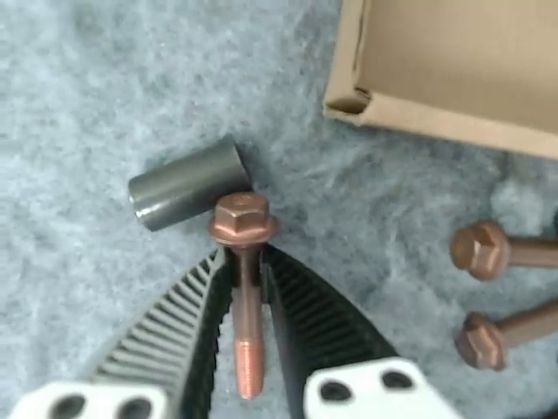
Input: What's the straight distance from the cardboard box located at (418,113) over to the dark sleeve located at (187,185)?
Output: I'd say 64 millimetres.
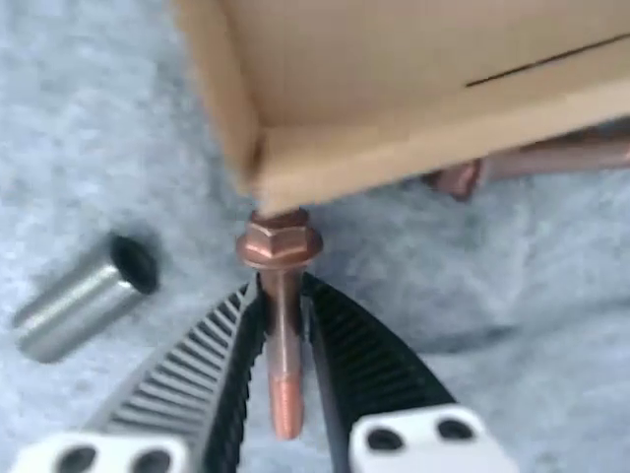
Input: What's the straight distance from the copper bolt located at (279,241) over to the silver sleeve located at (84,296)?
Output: I'd say 50 millimetres.
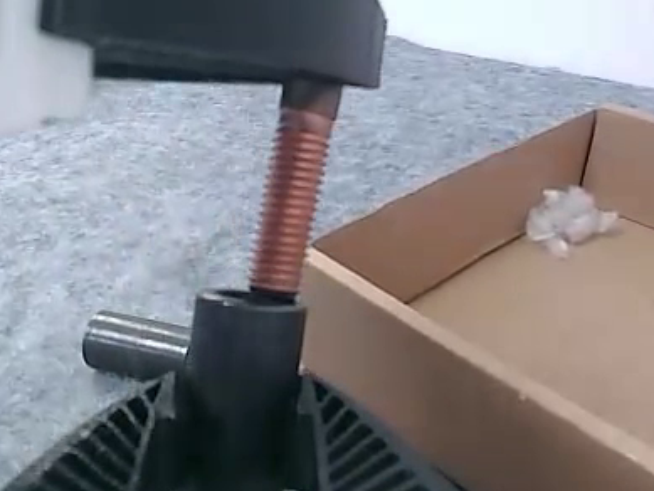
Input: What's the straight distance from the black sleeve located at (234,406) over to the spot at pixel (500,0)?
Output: I'd say 346 millimetres.
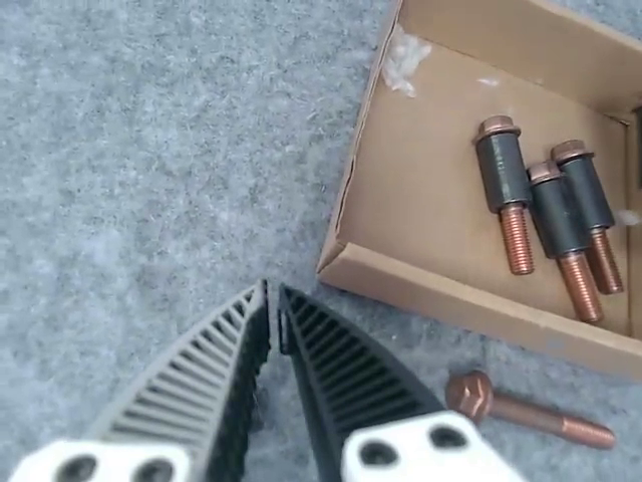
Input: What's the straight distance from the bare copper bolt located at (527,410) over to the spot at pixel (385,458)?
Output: I'd say 152 millimetres.
